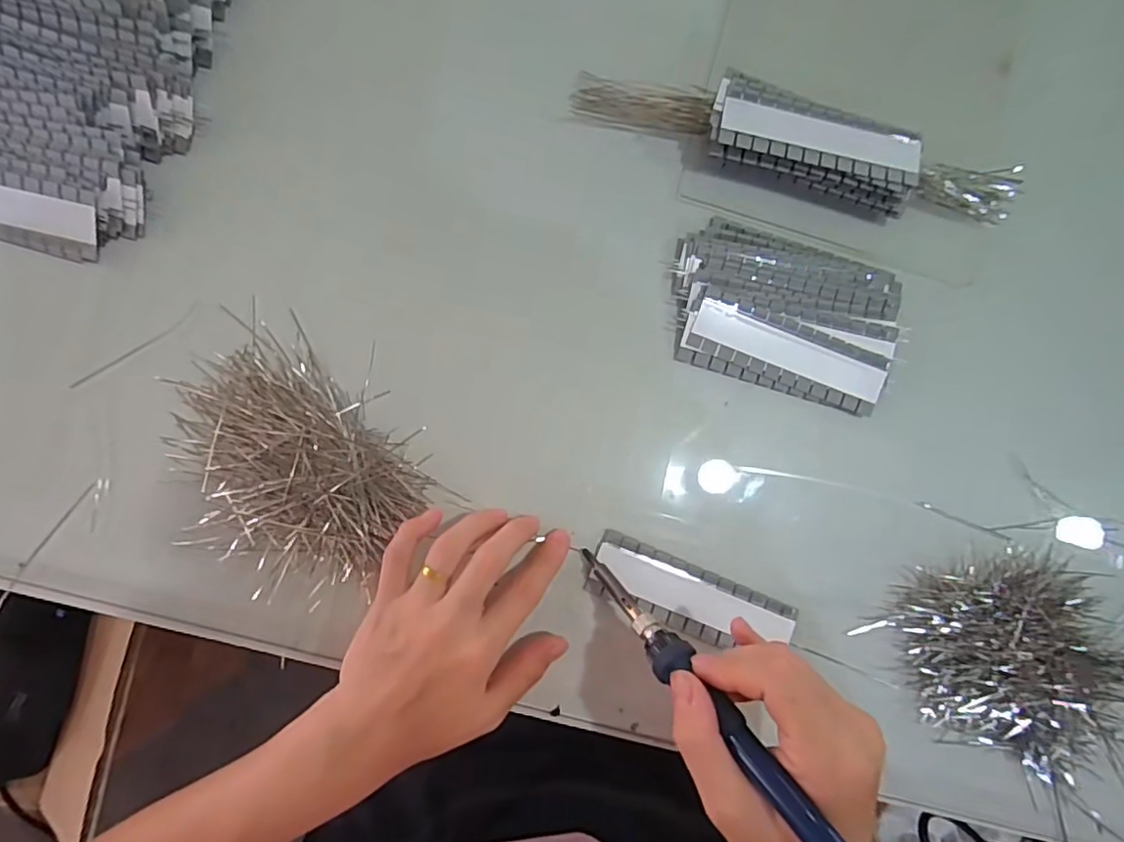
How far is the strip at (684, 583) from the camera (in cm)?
35.7
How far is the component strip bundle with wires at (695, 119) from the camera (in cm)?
37.8
